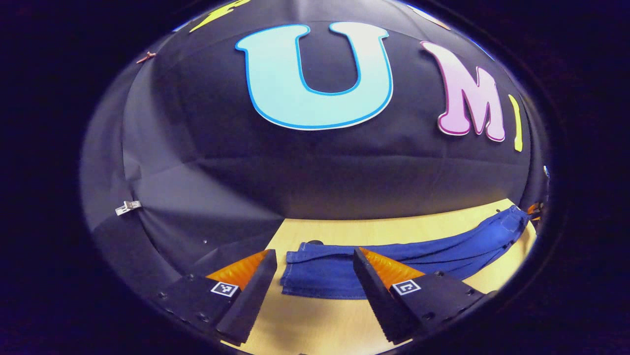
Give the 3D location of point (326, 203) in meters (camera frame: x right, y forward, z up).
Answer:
(0.037, 0.475, -0.081)

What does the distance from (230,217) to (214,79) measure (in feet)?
1.564

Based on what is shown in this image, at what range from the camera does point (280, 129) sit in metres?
0.311

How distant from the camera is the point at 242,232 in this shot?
51.3 cm

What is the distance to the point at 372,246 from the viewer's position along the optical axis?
35.2 centimetres

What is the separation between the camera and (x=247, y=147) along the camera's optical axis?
34.9cm

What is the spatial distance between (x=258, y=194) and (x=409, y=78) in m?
0.530

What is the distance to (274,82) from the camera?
252 mm

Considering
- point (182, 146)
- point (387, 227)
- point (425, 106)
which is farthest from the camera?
point (387, 227)

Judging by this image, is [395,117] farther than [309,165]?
No

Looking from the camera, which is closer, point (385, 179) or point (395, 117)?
point (395, 117)

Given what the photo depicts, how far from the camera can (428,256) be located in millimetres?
279

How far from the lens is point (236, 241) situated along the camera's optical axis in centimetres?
50.4

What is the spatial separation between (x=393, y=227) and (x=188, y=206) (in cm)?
68.4

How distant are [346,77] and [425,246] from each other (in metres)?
0.489

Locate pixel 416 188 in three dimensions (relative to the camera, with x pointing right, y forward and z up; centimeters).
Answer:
(29.9, 39.2, -2.8)

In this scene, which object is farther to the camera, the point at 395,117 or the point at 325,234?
the point at 325,234

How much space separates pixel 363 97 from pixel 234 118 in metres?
0.281

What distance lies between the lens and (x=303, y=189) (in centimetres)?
43.8

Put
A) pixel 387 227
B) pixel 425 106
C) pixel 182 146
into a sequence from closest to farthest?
1. pixel 425 106
2. pixel 182 146
3. pixel 387 227

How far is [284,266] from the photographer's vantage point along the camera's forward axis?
351mm

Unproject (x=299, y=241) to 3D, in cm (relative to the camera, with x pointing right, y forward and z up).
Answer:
(-4.7, 45.9, -21.8)

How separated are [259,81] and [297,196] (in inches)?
14.31
